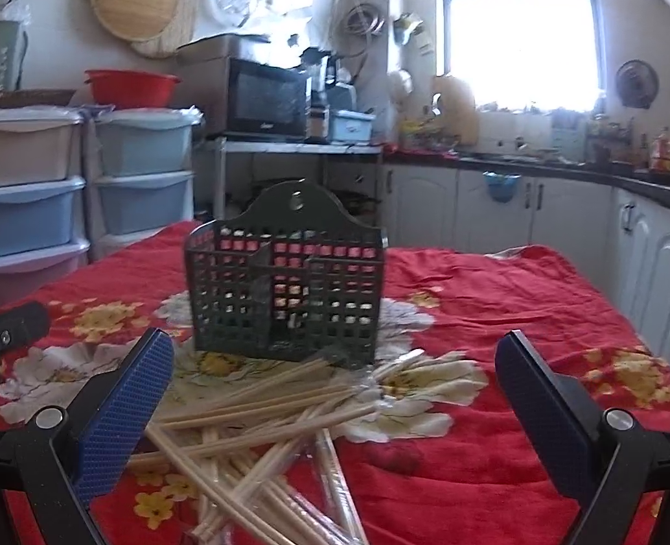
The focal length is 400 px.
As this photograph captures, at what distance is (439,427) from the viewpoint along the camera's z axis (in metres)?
0.27

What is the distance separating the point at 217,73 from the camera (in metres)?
1.12

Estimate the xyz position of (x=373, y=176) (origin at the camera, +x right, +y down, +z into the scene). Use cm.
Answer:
(21.3, -52.6, 213.8)

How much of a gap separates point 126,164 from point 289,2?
1.42m

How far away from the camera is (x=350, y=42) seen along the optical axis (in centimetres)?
215.3

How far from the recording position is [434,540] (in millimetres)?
173

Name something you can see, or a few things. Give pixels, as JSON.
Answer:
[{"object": "window", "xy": [520, 12]}]

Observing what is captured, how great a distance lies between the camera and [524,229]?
1.80 metres

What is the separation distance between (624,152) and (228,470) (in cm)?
244.5

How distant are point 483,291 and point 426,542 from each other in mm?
398

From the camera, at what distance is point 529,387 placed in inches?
3.45

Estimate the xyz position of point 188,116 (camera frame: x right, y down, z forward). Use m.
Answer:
(-0.416, -0.429, 1.002)

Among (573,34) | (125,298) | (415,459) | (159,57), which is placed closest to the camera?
(415,459)

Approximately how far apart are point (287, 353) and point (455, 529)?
21.5 centimetres

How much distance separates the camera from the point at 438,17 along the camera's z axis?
7.271 feet

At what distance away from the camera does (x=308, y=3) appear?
1.84 metres

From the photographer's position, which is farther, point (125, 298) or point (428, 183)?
point (428, 183)

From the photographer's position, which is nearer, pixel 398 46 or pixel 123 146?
pixel 123 146
